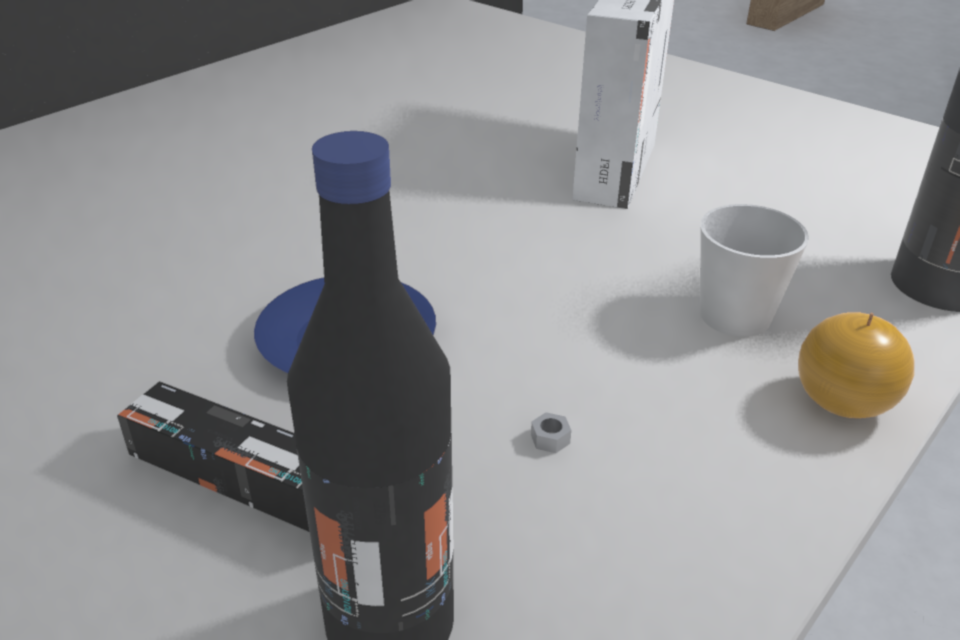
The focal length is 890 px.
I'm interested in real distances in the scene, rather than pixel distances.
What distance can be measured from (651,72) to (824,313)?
29.7cm

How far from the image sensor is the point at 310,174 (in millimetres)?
984

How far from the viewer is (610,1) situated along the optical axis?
859 millimetres

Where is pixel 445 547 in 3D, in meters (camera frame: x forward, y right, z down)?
(0.463, -0.018, 0.119)

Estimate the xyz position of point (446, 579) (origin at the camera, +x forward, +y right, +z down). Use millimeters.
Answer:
(479, -18, 140)

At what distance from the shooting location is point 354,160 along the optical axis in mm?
337

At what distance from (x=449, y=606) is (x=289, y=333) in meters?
0.314

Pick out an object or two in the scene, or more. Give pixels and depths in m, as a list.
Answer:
- cup [744, 278]: 0.707 m

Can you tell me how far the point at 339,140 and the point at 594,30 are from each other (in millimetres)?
545

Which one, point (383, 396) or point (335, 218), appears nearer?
point (335, 218)

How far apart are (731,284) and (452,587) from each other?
0.356 metres

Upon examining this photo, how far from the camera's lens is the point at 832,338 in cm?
63.9

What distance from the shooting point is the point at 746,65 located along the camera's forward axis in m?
3.172

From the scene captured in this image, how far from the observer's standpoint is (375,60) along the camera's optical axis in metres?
1.273

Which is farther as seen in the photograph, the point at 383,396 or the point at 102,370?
the point at 102,370

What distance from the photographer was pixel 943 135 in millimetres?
732

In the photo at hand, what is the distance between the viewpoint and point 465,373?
707mm

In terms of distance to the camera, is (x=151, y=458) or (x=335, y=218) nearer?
(x=335, y=218)
